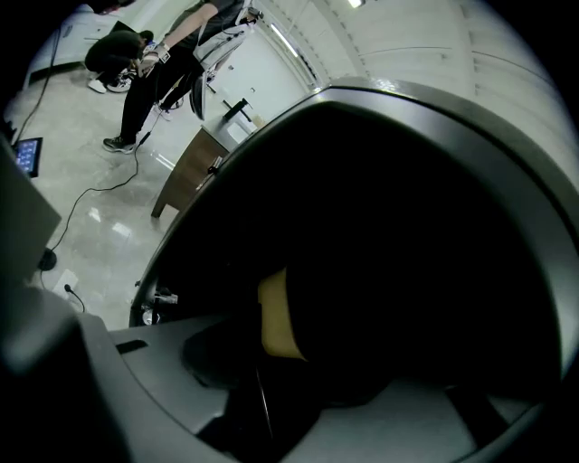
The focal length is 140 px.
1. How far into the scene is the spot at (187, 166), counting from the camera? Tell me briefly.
From the viewpoint of this photo, the spot at (187, 166) is 59.1 centimeters away.
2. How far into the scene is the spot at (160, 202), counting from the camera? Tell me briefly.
From the viewpoint of this photo, the spot at (160, 202) is 72.5 centimeters away.
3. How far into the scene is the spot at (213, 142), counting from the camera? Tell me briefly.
From the viewpoint of this photo, the spot at (213, 142) is 52.4 centimeters away.
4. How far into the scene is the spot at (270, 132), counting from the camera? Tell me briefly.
From the viewpoint of this photo, the spot at (270, 132) is 6.2 centimeters away.
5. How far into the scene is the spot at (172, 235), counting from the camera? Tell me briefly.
From the viewpoint of this photo, the spot at (172, 235) is 10.9 centimeters away.
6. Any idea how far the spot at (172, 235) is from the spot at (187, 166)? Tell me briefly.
Straight-line distance, the spot at (172, 235) to the spot at (187, 166): 74.0 centimeters.
